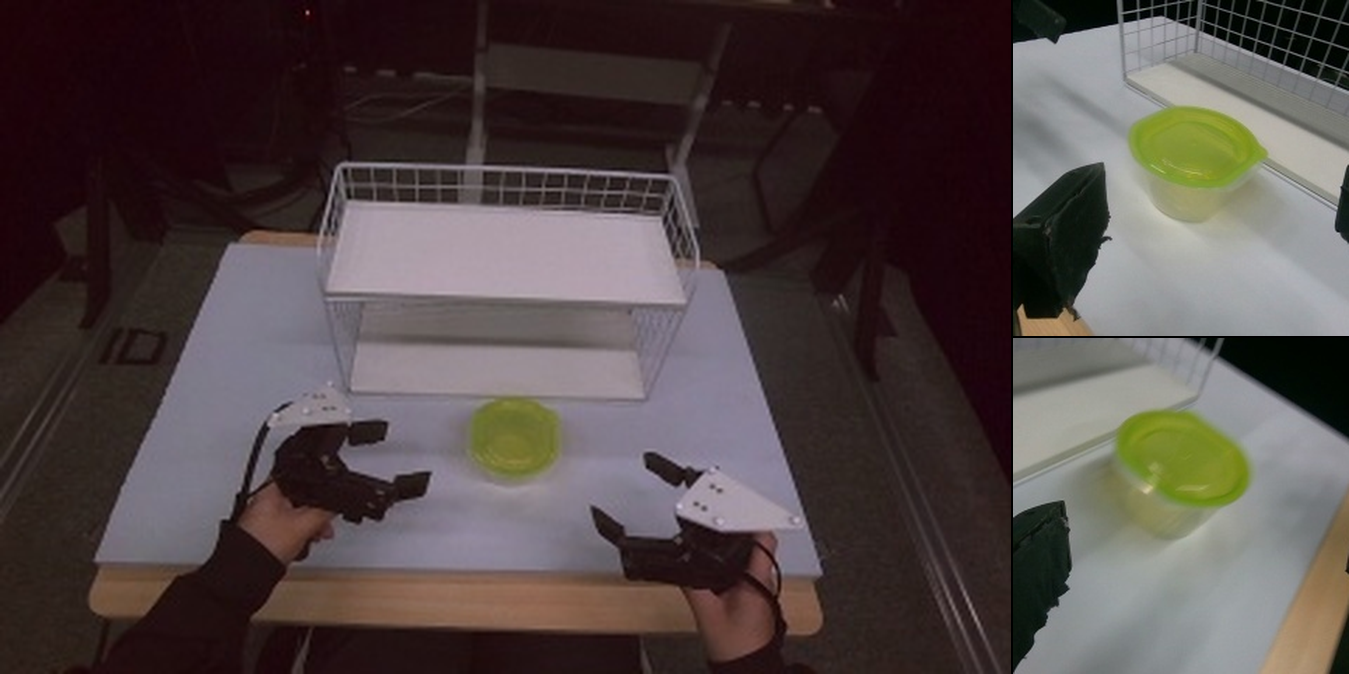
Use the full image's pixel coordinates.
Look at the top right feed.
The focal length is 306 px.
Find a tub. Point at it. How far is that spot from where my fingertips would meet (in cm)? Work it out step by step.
Where the fingertips would meet: pixel (1215, 185), depth ≈ 11.2 cm
Tub: pixel (1197, 159), depth ≈ 24.5 cm
Forward = object depth - fingertip depth = 24.5 - 11.2 = 13.3 cm
Right of the fingertips ≈ -0.4 cm
Down from the fingertips ≈ -1.4 cm
Total distance = √(forward² + right² + down²) = √(13.3² + (-0.4)² + (-1.4)²) = 13.4 cm
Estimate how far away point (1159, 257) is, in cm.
23.8
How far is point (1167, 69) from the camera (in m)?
0.460
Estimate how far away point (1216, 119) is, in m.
0.280
